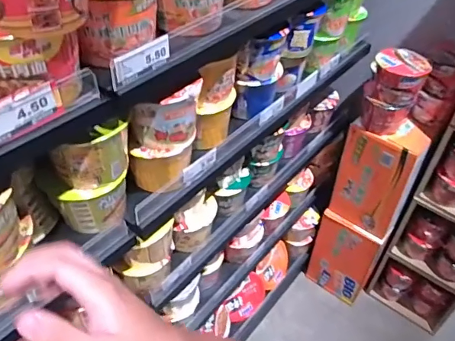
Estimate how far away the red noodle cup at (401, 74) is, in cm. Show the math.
Edge pixels: (371, 69), (432, 69)
Actual size ≈ 16.9 cm
Size in the image = 432 - 371 = 61 px
Focal length ≈ 430 px
Depth = focal length × actual size / size in the image = 430 × 16.9 / 61 = 119.1 cm
